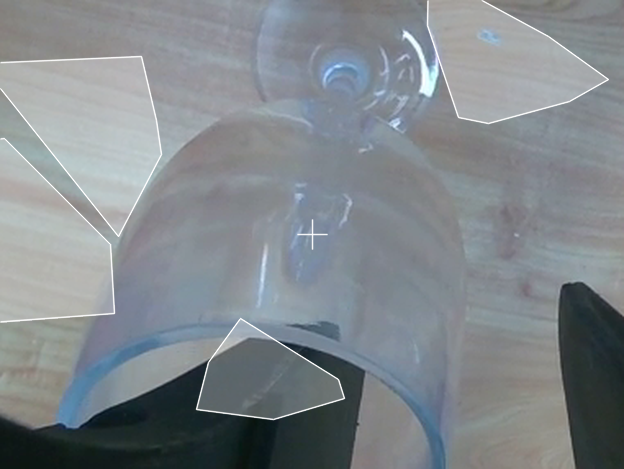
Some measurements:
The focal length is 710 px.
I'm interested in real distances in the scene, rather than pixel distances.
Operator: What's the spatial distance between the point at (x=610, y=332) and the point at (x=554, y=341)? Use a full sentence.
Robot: The vector from the point at (x=610, y=332) to the point at (x=554, y=341) has a length of 222 mm.
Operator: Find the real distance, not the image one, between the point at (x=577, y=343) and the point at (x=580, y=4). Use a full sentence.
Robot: distance from the point at (x=577, y=343) to the point at (x=580, y=4) is roughly 179 mm
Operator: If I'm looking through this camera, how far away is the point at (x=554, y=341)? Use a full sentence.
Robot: The point at (x=554, y=341) sits 311 mm from the camera.
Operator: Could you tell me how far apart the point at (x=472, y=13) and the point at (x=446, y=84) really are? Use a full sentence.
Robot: In the real scene, the point at (x=472, y=13) and the point at (x=446, y=84) are separated by 28 mm, point to point.
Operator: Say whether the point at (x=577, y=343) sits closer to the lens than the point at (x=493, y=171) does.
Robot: yes
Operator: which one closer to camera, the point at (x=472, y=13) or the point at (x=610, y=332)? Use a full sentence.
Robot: Of the point at (x=472, y=13) and the point at (x=610, y=332), the lower depth value goes to the point at (x=610, y=332).
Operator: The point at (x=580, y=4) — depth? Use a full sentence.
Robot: Looking through the camera, the point at (x=580, y=4) is about 247 mm away.
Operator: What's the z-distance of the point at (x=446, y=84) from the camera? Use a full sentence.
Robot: The range from the camera to the point at (x=446, y=84) is 264 mm.
